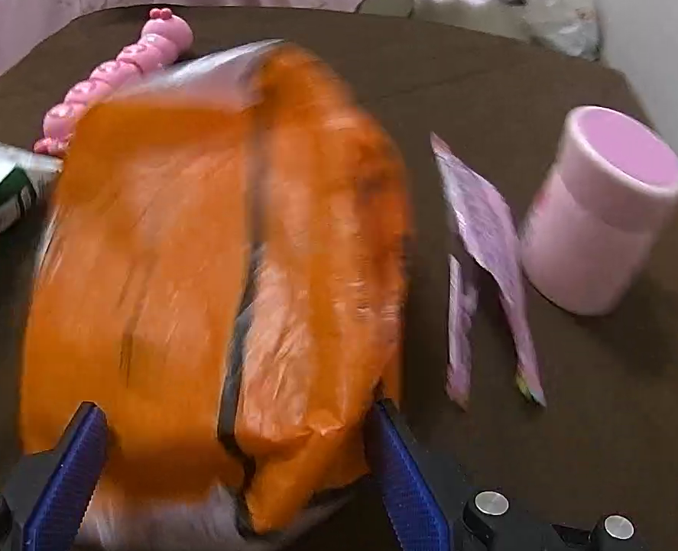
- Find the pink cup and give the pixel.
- (602, 213)
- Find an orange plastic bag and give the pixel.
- (220, 282)
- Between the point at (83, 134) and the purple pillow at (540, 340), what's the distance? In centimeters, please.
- I can't tell, because I don't see any purple pillow.
